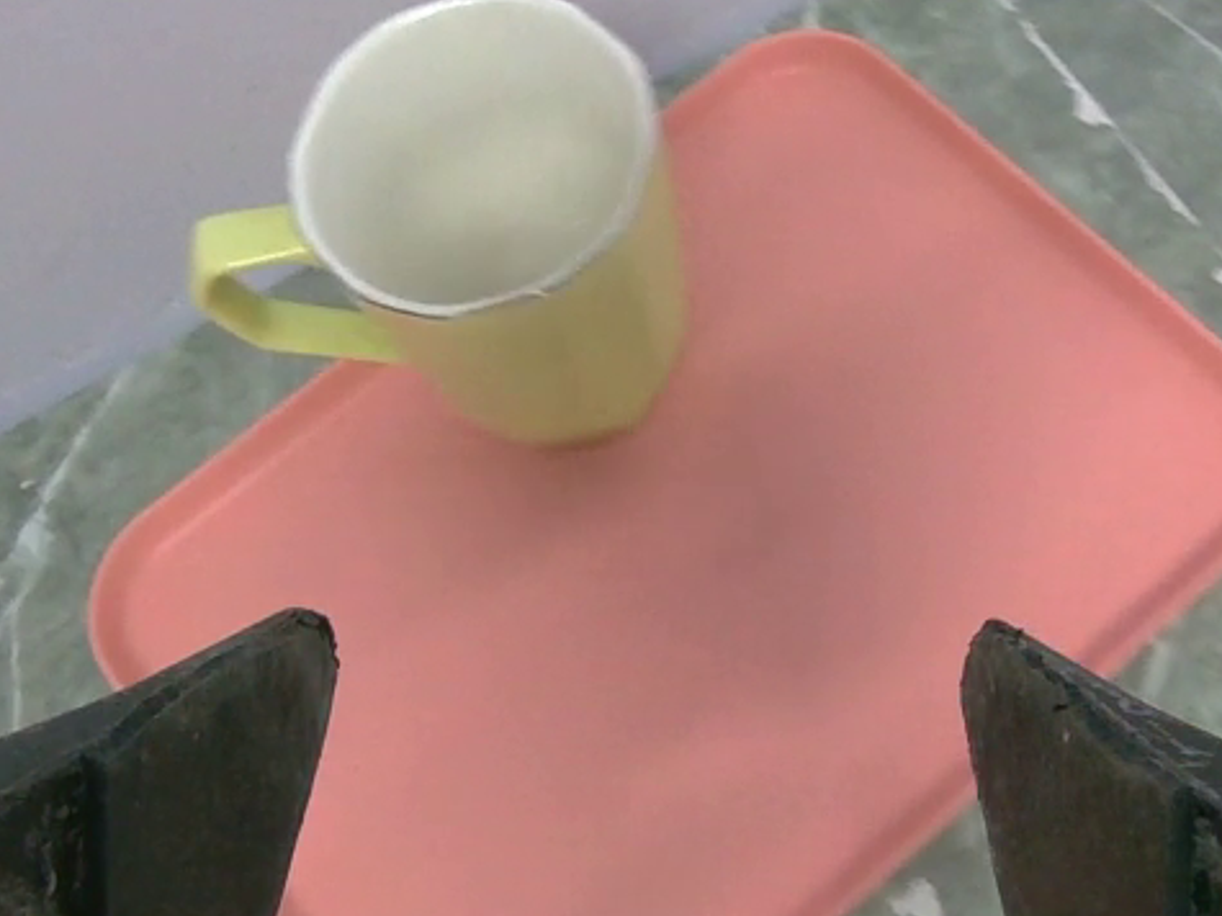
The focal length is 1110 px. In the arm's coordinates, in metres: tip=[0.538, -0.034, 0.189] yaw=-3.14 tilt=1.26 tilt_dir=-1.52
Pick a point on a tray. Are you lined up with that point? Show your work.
Tray: pixel (647, 765)
Where the gripper would land if lowered straight down: (748, 789)
Error right in the image: about -0.028 m
Error up in the image: about 0.006 m
Image right, in the arm's axes = (cos(yaw), sin(yaw)) = (cos(-3.14), sin(-3.14)) = (-1.000, -0.002)
Image up, in the arm's axes = (-sin(yaw), cos(yaw)) = (0.002, -1.000)
Move = error right * image right + error up * image up = -0.028 * (-1.000, -0.002) + 0.006 * (0.002, -1.000) = (0.028, -0.006) m
Target = tip + move = (0.538, -0.034) + (0.028, -0.006) = (0.566, -0.040) m
Distance to move = sqrt(0.028^2 + (-0.006)^2) = 0.029 m
Lined up (within 0.02 m)? 0.029 >= 0.02, so no
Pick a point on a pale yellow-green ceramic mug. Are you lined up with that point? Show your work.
Pale yellow-green ceramic mug: pixel (482, 199)
Where the gripper would land if lowered straight down: (748, 789)
Error right in the image: about -0.055 m
Error up in the image: about 0.124 m
Image right, in the arm's axes = (cos(yaw), sin(yaw)) = (cos(-3.14), sin(-3.14)) = (-1.000, -0.002)
Image up, in the arm's axes = (-sin(yaw), cos(yaw)) = (0.002, -1.000)
Move = error right * image right + error up * image up = -0.055 * (-1.000, -0.002) + 0.124 * (0.002, -1.000) = (0.055, -0.124) m
Target = tip + move = (0.538, -0.034) + (0.055, -0.124) = (0.593, -0.158) m
Distance to move = sqrt(0.055^2 + (-0.124)^2) = 0.136 m
Lined up (within 0.02 m)? 0.136 >= 0.02, so no
